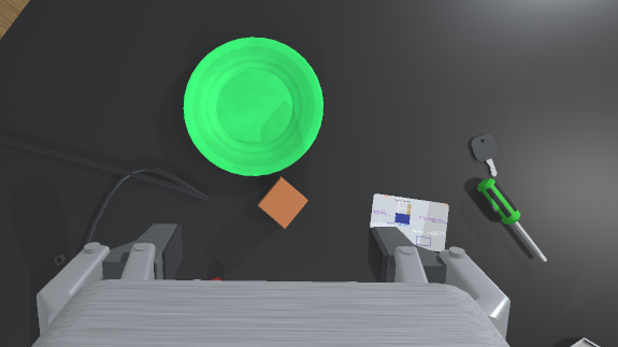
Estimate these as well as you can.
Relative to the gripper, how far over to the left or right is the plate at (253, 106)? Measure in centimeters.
2.8 cm left
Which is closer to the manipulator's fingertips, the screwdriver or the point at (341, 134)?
the point at (341, 134)
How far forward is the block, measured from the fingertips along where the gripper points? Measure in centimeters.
27.8 cm
